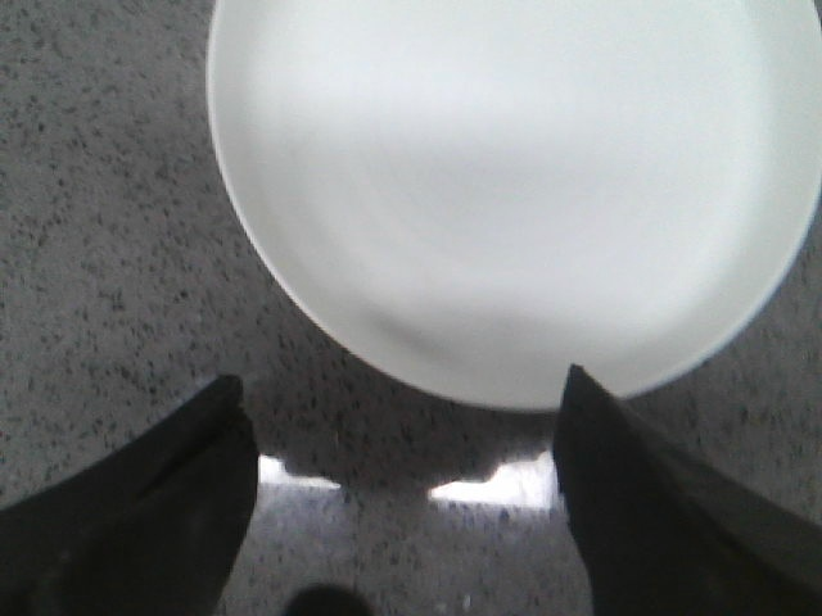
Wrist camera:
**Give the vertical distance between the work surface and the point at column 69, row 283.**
0.0 cm.

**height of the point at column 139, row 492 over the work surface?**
12.4 cm.

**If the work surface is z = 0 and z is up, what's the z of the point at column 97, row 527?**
13.2 cm.

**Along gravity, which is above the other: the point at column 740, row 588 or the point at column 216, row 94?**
The point at column 740, row 588.

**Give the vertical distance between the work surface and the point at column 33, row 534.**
13.4 cm.

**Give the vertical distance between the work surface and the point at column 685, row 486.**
12.2 cm.

